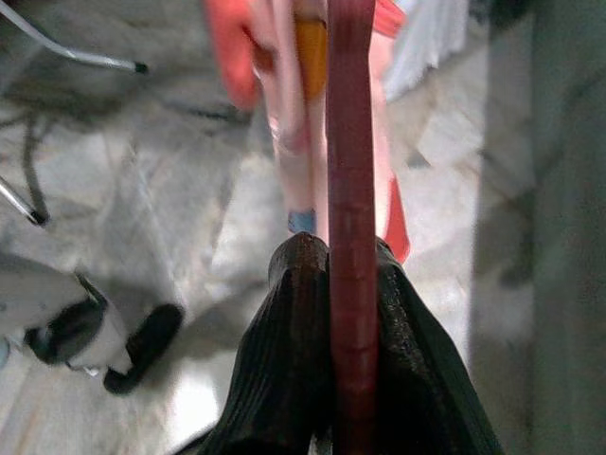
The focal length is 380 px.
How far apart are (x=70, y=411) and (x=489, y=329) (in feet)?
2.641

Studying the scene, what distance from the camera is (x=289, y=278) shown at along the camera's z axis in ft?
0.232

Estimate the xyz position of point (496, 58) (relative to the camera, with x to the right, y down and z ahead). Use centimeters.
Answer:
(49.1, -42.4, 96.3)

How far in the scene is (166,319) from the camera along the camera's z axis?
73.9cm

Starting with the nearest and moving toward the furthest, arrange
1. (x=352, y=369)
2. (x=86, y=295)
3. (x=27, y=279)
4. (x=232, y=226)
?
(x=352, y=369) < (x=27, y=279) < (x=86, y=295) < (x=232, y=226)

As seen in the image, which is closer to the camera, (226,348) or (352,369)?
(352,369)

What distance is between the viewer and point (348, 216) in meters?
0.061

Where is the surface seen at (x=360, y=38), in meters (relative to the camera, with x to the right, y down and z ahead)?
(0.010, -0.033, 0.067)

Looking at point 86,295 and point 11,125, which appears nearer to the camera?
point 86,295

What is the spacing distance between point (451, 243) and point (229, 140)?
55.9 cm

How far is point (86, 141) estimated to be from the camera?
0.962 m

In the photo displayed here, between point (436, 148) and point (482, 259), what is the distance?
0.894 feet

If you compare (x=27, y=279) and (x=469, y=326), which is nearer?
(x=27, y=279)

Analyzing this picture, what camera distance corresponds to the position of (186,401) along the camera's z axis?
0.706 meters

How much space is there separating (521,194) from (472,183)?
4.13 inches

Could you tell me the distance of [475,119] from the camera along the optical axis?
0.899m

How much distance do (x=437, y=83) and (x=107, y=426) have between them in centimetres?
103.1

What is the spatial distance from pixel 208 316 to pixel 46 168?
57.7cm

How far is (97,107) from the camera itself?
100.2 cm

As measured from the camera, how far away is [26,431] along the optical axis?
0.716m

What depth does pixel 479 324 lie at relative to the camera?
0.727 metres

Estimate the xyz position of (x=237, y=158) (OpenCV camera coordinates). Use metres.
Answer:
(-0.156, -0.158, 0.905)

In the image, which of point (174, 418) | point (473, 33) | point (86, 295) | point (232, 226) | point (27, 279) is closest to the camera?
point (27, 279)
